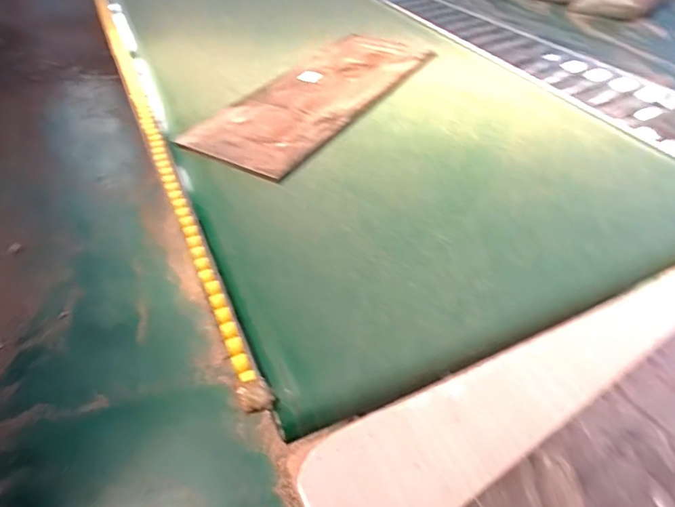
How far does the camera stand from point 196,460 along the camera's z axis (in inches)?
62.56

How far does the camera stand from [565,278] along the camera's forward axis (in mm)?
943

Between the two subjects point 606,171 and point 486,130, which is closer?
point 606,171

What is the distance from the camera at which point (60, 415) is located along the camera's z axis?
1.577m

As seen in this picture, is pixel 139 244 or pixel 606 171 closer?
pixel 606 171

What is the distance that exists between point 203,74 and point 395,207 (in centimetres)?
98.9

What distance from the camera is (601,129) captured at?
51.24 inches

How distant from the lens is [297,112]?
4.674 feet

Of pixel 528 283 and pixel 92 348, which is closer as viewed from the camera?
pixel 528 283

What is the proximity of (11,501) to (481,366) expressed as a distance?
1.468 metres

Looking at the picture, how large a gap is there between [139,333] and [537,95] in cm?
164.6

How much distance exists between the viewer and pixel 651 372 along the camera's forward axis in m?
0.754

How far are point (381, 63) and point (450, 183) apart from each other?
0.711 metres

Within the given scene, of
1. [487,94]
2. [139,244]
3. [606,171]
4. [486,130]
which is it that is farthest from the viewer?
[139,244]

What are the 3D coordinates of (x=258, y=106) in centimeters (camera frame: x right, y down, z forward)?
(-23.8, -44.4, 145.2)

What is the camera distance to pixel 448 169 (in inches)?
48.18

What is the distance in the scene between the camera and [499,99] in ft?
4.928

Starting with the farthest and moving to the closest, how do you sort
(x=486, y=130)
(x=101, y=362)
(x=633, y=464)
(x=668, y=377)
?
1. (x=101, y=362)
2. (x=486, y=130)
3. (x=668, y=377)
4. (x=633, y=464)

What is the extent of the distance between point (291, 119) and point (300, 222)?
1.457ft

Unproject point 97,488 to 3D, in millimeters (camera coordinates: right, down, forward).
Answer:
(-754, 737, 1514)

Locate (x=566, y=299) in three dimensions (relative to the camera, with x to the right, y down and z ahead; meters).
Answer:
(0.437, 0.088, 0.918)

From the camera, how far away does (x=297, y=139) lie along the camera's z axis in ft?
4.354

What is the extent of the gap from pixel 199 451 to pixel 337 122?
3.793 ft
